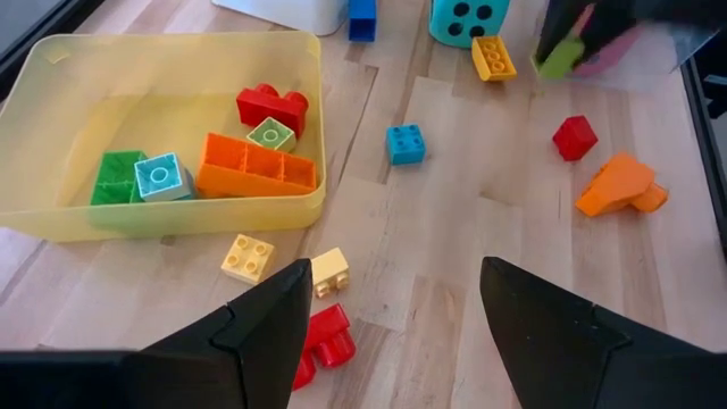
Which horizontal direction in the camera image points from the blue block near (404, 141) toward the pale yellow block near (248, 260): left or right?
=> Left.
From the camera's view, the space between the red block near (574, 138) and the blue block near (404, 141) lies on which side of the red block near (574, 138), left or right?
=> Left.
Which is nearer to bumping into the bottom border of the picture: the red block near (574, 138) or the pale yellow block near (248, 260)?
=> The pale yellow block.
